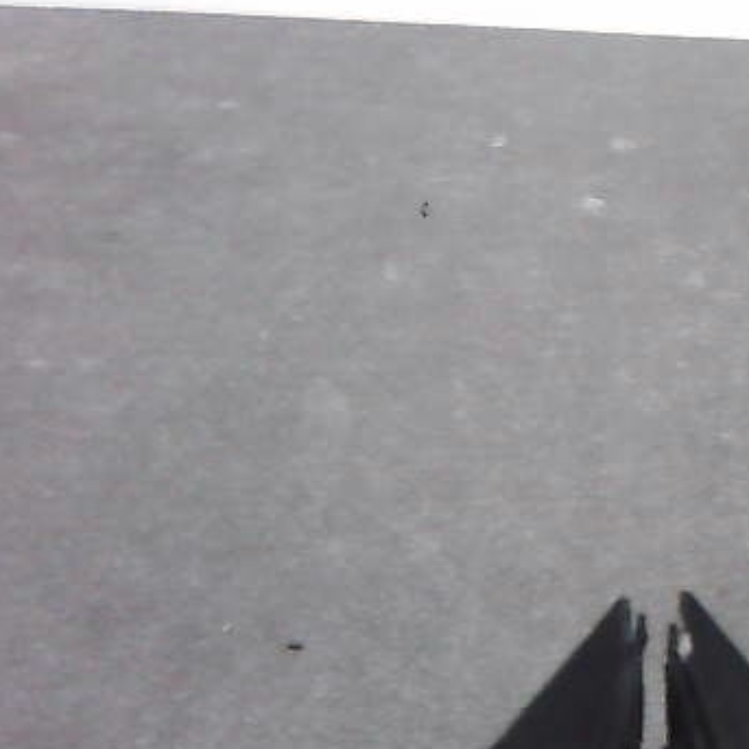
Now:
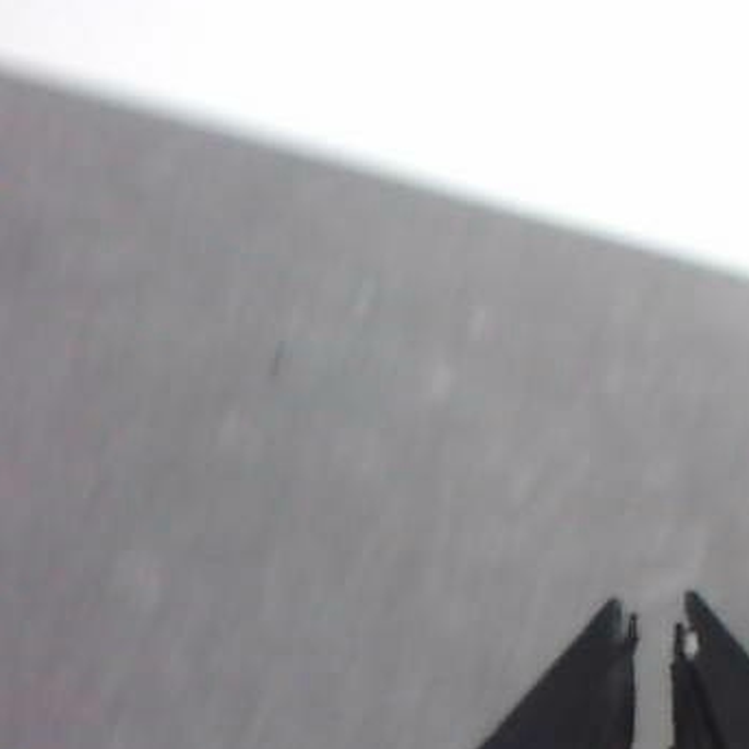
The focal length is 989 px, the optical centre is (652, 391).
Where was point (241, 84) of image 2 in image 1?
out of view
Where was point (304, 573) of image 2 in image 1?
[490, 388]
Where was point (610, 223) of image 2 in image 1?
[740, 18]
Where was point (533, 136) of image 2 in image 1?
out of view
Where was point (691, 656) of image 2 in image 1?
on the gripper
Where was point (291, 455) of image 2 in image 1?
[455, 287]
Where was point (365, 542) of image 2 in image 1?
[545, 353]
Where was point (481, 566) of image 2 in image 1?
[669, 359]
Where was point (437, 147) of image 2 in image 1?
out of view
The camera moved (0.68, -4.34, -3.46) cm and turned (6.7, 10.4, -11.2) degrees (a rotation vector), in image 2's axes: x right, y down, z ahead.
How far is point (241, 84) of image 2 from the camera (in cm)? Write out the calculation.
Match in image 1: out of view, so can't triangulate
Estimated depth: about 66.2 cm
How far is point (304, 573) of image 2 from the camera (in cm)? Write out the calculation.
Match in image 1: (490, 388)
Lens distortion: small
Without the rotation = (490, 388) rotated by (-6.7, -10.4, 11.2) degrees = (290, 455)
Disparity in y = 455 - 573 = -118 px
Pixels from centre = 455 - 391 = 64 px
Depth = (focal length * move down - pixels from centre * move ahead) / disparity = (989 * (-4.34) - 64 * (-3.46)) / (-118) = (-4292.26 - (-221.44)) / (-118) = -4070.82 / (-118) = 34.5 cm
